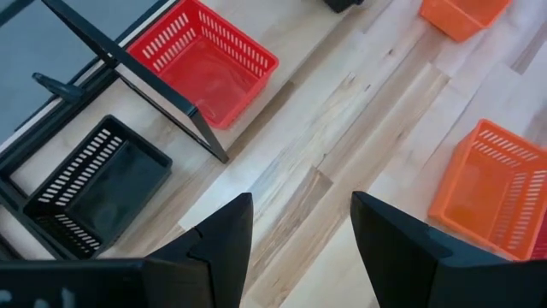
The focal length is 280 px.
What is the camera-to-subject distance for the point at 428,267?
0.060m

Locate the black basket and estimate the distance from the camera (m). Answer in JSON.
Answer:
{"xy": [94, 185], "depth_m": 0.388}

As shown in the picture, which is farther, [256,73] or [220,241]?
[256,73]

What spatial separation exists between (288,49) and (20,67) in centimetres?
161.1

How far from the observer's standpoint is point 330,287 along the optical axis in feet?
1.202

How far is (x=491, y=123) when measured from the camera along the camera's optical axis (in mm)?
362

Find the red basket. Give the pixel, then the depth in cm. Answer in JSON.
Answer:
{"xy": [205, 59], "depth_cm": 39.2}

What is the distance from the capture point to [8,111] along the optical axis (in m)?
1.284

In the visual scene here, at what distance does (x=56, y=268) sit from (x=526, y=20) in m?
0.693

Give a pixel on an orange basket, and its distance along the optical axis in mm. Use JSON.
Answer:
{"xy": [495, 197], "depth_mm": 401}

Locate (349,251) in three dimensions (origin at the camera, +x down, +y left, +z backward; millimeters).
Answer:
(129, -101, -378)

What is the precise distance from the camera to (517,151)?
1.243 feet

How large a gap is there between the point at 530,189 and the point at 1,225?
715mm

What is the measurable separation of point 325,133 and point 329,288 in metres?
0.218

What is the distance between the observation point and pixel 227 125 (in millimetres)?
363

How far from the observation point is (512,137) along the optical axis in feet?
1.199

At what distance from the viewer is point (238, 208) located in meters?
0.089

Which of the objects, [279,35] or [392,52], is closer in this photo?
[279,35]

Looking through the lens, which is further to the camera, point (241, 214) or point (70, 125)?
point (70, 125)

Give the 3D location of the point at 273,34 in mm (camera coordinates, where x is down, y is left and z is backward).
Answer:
(-181, 3, -409)
